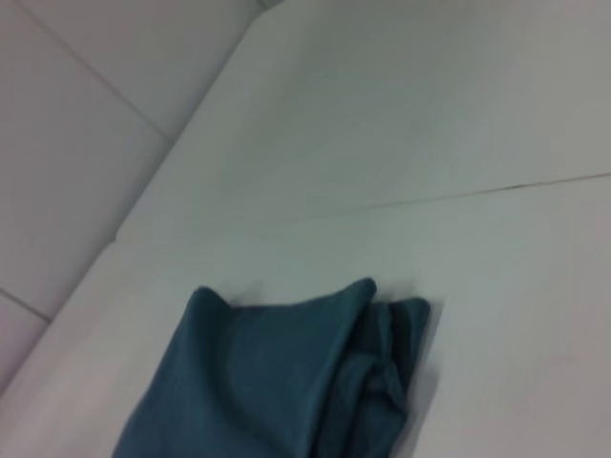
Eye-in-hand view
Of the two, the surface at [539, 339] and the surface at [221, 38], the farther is the surface at [221, 38].
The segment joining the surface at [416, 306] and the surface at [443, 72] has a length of 12 inches.
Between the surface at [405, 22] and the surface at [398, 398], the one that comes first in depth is the surface at [398, 398].
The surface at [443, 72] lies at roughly 25 inches from the camera.
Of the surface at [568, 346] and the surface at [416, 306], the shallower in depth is the surface at [568, 346].
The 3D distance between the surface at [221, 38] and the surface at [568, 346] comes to 39 inches.
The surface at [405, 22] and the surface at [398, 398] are 22 inches apart.
